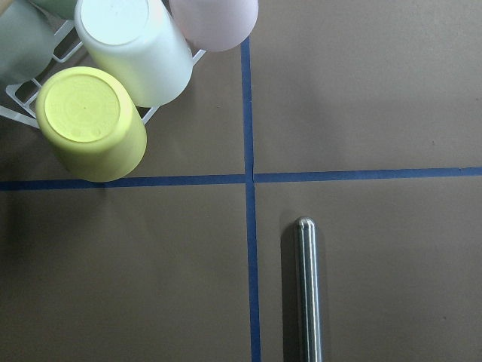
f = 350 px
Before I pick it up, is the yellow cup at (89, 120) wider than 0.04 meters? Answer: Yes
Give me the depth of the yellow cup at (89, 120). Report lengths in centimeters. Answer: 21.9
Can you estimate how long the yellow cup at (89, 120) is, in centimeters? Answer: 9.1
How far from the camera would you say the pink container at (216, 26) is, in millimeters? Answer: 271
